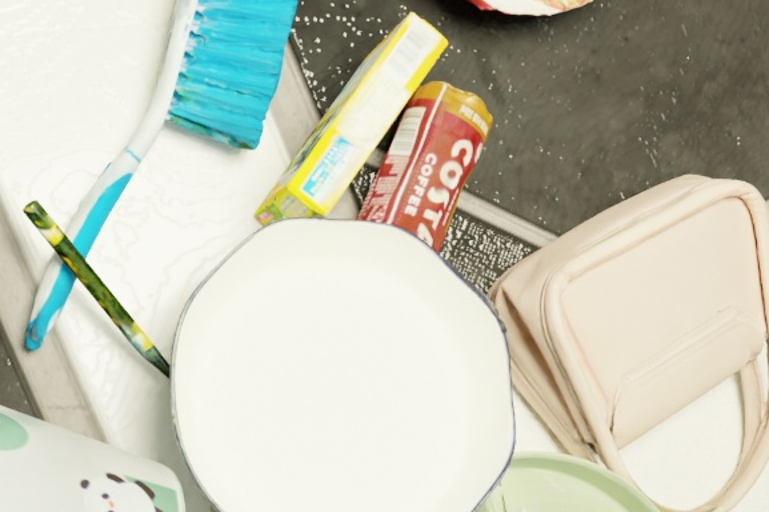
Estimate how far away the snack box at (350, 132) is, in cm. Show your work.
Endpoints: (416, 14), (266, 224)
Actual span ≈ 16.1 cm
Apparent span = sqrt((416 - 266)^2 + (224 - 14)^2) = 258 px
Focal length ≈ 1220 px
Depth = focal length * actual span / apparent span = 1220 * 16.1 / 258 = 76.1 cm
